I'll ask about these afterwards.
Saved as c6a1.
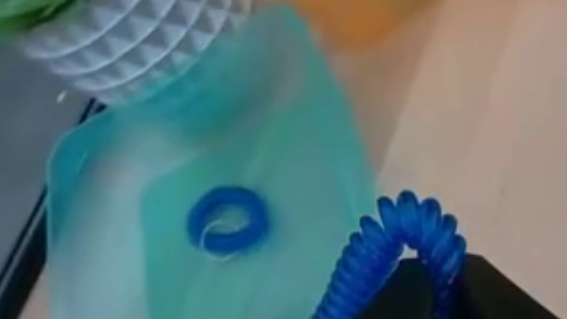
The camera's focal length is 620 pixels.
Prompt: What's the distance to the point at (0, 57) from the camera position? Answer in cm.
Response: 240.9 centimeters

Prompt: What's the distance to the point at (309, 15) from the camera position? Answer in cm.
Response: 35.9 centimeters

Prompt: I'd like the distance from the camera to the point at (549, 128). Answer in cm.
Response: 29.7 centimeters

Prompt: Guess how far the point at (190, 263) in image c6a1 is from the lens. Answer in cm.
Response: 39.1 centimeters

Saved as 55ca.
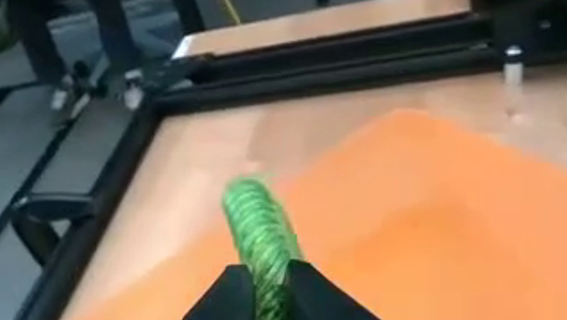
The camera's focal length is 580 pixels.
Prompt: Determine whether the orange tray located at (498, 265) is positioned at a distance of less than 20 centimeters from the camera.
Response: no

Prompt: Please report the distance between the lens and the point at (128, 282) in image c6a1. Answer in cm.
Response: 40.6 centimeters

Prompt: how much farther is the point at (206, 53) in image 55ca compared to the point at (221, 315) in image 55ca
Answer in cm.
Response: 56.3 centimeters

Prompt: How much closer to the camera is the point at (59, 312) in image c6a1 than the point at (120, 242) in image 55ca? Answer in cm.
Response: 7.5 centimeters

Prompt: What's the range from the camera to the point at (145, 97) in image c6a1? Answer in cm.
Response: 39.5 centimeters

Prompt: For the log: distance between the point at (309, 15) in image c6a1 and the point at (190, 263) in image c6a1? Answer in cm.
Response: 16.7 centimeters

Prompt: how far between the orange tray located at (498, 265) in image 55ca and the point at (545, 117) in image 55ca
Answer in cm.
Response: 14.1 centimeters

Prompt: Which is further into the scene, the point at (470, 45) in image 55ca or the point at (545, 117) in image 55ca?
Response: the point at (470, 45) in image 55ca

